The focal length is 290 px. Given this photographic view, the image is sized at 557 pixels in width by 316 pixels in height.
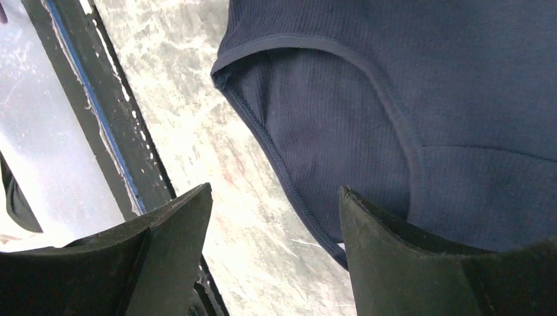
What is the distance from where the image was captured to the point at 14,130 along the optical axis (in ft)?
1.62

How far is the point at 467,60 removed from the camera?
0.12 metres

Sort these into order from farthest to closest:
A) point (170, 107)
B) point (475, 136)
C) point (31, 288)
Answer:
point (170, 107) → point (475, 136) → point (31, 288)

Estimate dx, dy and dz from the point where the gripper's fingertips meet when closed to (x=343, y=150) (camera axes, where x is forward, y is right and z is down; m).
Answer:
(0.008, 0.039, -0.022)

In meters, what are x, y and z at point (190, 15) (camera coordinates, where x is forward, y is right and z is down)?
(0.191, -0.063, -0.095)

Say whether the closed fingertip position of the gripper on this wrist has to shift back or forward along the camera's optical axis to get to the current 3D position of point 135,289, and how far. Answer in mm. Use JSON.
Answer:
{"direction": "back", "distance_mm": 75}

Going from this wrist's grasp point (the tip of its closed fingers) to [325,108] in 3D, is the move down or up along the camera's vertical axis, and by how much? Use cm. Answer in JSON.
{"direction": "up", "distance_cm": 4.4}

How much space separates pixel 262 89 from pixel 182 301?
11.5 centimetres

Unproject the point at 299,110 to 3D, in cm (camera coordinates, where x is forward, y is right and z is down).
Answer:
(16.0, 0.9, -2.6)

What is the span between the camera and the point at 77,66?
291 millimetres

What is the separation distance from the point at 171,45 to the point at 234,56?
90 millimetres

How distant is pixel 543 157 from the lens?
0.11 metres

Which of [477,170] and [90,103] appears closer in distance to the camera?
[477,170]

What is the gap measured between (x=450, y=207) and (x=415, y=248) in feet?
0.27

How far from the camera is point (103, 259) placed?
62 millimetres

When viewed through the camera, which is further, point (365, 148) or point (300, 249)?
point (300, 249)

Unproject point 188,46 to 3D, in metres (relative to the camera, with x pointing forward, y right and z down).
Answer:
(0.201, -0.067, -0.078)

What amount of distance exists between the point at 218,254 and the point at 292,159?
14.1 cm

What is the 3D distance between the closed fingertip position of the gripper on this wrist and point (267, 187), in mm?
53

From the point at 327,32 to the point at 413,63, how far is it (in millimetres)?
41

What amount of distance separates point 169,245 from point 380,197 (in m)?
0.11

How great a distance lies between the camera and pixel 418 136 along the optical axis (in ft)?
0.44

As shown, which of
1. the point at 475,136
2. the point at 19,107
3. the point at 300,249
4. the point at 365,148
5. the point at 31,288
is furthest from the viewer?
the point at 19,107

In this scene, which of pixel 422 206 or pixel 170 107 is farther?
pixel 170 107

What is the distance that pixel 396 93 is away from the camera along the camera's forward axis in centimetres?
13.4

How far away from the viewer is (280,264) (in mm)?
221

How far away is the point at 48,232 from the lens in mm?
590
